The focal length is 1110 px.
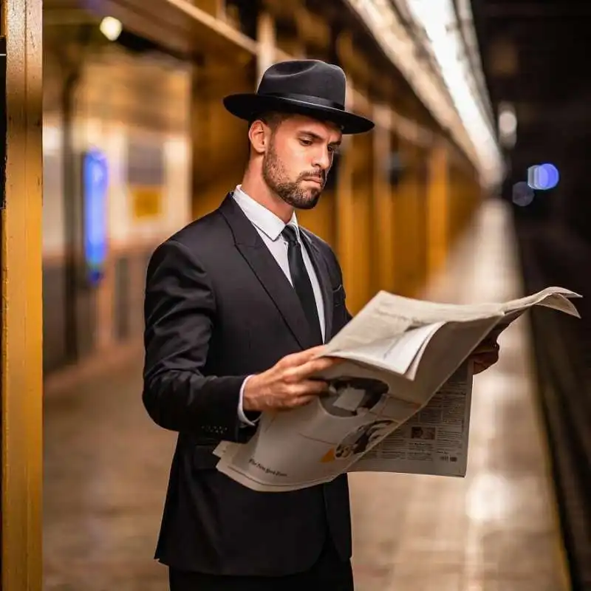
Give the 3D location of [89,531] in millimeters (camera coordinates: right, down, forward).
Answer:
(-899, 1028, 4852)

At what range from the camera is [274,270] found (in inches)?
82.6

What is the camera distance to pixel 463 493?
541 cm

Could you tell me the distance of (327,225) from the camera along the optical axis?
26.2ft

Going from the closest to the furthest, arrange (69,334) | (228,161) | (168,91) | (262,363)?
1. (262,363)
2. (228,161)
3. (69,334)
4. (168,91)

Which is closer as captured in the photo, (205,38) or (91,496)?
(205,38)

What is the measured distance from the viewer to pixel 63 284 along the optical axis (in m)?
8.91

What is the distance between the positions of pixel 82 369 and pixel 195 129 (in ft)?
14.5

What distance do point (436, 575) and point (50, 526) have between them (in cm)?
177

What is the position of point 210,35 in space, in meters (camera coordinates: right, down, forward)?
(-0.33, -1.01, 4.31)

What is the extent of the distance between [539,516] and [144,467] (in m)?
2.15

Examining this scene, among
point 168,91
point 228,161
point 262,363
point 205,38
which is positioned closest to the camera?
point 262,363

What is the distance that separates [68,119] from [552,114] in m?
37.6

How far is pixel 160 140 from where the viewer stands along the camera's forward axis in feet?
37.0

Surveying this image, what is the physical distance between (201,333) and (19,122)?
720 mm

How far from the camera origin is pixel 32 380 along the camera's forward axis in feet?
7.98

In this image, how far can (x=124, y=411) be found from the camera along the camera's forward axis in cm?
756

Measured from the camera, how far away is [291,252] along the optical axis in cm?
219

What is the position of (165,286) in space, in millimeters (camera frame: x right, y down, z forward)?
(-232, -16, 1983)

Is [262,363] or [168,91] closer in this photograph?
[262,363]

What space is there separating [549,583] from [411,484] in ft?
5.05

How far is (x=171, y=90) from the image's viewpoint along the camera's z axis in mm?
11133

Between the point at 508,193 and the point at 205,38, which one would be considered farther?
the point at 508,193
